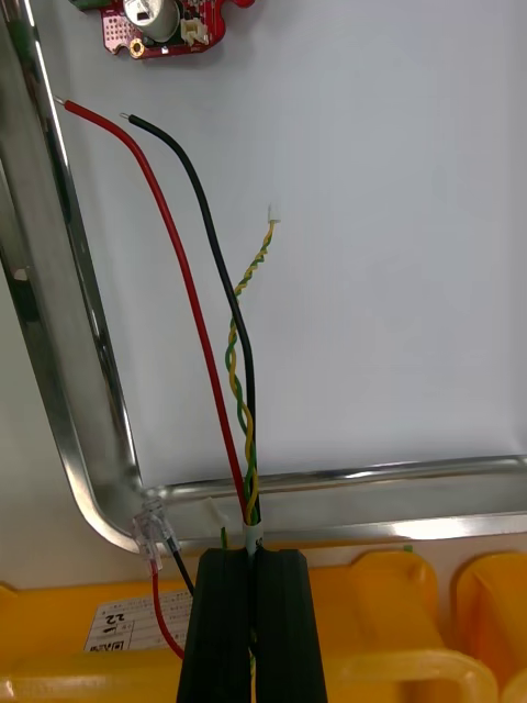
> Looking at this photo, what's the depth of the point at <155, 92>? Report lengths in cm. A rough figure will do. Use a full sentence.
Seen from the camera, the point at <155, 92> lies at a depth of 18 centimetres.
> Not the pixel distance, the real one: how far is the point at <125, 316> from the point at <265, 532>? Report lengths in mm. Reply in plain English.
Straight-line distance, the point at <125, 316> to the point at <265, 532>: 123 millimetres.
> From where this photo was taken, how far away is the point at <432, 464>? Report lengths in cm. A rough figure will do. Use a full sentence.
The point at <432, 464> appears at a camera distance of 22 centimetres.
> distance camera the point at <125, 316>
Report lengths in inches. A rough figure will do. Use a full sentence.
The point at <125, 316> lies at roughly 8 inches from the camera.
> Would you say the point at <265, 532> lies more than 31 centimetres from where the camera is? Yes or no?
no
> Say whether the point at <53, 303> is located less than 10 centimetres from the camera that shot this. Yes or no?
no
